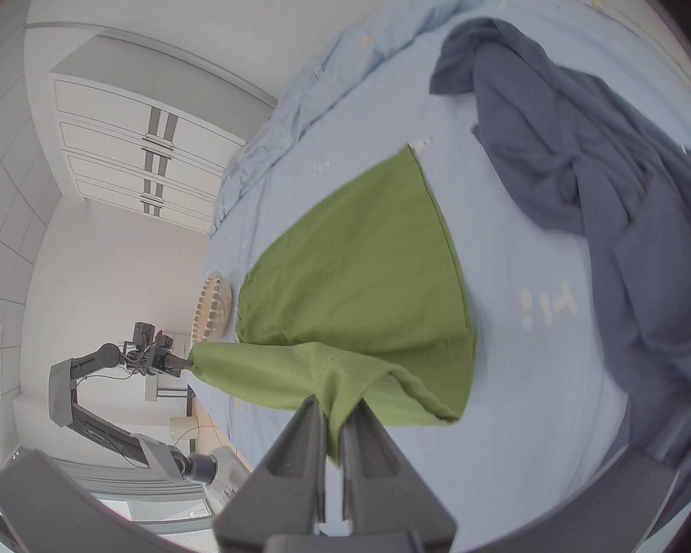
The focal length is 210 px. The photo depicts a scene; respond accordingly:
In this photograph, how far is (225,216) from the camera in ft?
3.480

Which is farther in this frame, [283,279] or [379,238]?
[283,279]

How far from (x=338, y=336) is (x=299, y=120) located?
2.062 feet

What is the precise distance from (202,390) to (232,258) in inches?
22.16

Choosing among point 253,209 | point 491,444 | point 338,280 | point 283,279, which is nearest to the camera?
point 491,444

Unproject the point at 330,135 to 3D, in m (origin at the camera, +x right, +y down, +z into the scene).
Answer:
(-0.031, -0.331, 0.452)

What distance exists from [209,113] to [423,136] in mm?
1424

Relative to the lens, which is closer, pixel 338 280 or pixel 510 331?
pixel 510 331

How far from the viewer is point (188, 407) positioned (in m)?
2.530

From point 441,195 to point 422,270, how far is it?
0.095 meters

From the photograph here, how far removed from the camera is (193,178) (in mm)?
1390

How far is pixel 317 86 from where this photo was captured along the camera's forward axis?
482 mm

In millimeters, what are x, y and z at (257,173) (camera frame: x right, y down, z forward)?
(-341, -410, 753)

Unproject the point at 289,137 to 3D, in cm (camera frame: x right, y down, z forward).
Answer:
(-16.6, -43.4, 58.5)

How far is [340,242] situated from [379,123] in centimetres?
23.9

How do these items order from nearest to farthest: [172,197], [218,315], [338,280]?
[338,280], [218,315], [172,197]

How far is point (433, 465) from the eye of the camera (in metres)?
0.158

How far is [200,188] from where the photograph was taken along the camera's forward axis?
4.965ft

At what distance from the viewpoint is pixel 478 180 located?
20.3cm

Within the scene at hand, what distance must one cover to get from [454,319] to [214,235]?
139.2 cm

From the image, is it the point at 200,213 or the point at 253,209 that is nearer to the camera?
the point at 253,209

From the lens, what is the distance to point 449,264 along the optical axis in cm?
19.9

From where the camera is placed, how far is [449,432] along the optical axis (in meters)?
0.161
